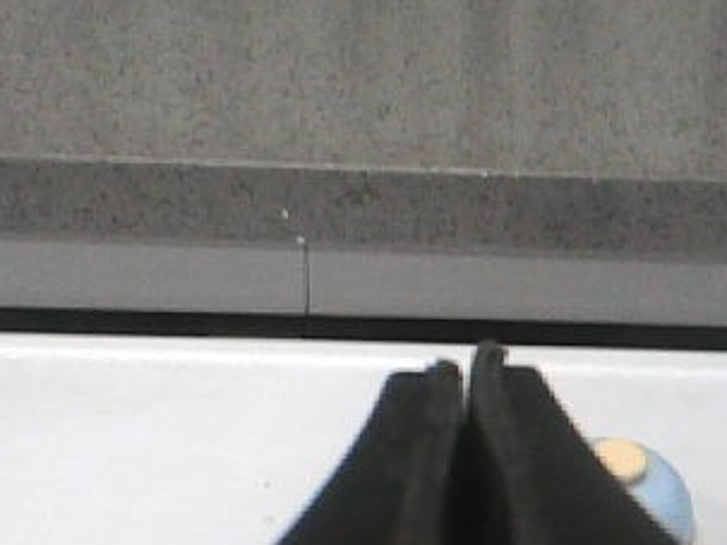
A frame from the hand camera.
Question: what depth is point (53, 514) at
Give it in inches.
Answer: 18.5 in

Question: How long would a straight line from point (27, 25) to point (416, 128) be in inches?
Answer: 9.6 in

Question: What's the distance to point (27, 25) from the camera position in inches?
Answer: 25.6 in

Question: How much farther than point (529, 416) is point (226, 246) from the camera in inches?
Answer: 17.2 in

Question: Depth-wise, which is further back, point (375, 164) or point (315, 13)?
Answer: point (315, 13)

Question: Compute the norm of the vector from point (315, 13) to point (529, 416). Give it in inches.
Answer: 23.2 in

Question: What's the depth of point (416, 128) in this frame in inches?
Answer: 21.3 in

